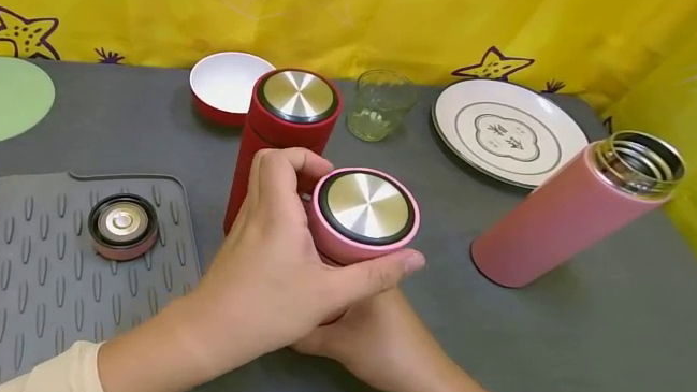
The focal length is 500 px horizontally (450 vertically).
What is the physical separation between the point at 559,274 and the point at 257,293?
42.9 cm

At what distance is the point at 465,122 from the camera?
0.700 m

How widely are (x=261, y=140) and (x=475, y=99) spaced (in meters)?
0.455

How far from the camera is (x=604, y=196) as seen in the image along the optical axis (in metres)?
0.456

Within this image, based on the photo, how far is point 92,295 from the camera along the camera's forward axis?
0.434 m

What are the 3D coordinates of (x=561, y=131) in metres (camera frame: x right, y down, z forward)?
(0.277, -0.100, 0.739)

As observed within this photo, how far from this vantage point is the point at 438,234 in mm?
586

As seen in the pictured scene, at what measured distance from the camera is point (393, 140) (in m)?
0.657

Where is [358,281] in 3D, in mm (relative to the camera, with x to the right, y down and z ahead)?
(4, 51, 293)

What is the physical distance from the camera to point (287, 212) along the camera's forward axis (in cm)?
28.8

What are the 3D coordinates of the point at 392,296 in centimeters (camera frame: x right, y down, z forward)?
(3.1, 8.5, 42.7)

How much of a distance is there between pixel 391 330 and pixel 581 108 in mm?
541

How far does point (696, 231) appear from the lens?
2.353 ft

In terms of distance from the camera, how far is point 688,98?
0.661m

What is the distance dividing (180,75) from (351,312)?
401 millimetres

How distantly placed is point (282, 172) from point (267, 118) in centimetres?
6.4

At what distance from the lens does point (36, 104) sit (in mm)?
527

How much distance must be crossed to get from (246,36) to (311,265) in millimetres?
413
